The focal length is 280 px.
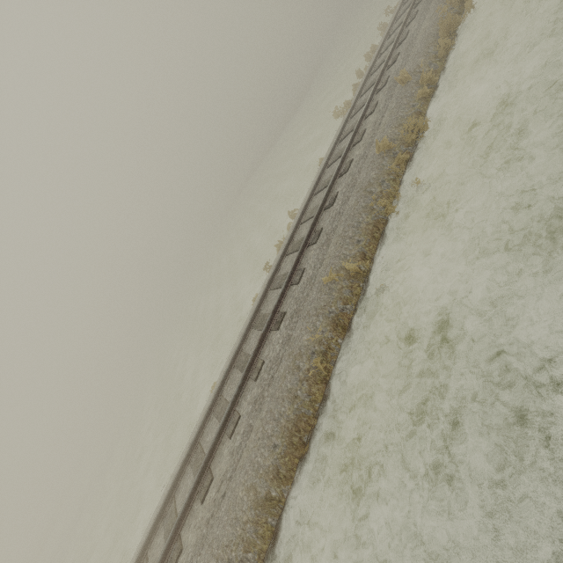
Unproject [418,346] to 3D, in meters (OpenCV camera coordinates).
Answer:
(2.54, 1.20, 5.22)

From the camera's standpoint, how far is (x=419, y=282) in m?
5.98

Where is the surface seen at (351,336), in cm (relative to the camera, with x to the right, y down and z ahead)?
(154, 121, 621)

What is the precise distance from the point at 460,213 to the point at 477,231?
2.55 feet

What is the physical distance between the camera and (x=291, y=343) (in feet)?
22.7

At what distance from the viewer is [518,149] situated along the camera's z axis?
18.0ft

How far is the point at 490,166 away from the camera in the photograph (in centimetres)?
589

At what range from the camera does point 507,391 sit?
12.2 feet

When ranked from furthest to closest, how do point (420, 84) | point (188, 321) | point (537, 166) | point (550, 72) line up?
point (188, 321)
point (420, 84)
point (550, 72)
point (537, 166)

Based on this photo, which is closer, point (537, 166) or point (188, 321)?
point (537, 166)

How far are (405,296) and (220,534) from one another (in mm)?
6034

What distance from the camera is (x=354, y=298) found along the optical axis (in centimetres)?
652

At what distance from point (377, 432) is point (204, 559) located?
4239 mm

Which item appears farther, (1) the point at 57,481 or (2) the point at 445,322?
(1) the point at 57,481

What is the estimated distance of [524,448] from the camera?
130 inches

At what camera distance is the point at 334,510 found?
4980 millimetres

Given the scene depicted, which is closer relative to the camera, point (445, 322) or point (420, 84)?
point (445, 322)

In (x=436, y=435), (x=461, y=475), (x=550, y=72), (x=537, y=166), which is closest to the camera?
(x=461, y=475)

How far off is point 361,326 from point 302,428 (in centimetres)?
248

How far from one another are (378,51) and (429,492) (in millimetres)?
17135

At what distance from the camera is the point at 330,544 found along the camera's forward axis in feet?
15.5

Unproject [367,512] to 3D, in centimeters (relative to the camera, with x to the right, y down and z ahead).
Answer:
(136, 367, 447)

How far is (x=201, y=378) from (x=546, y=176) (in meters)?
16.9
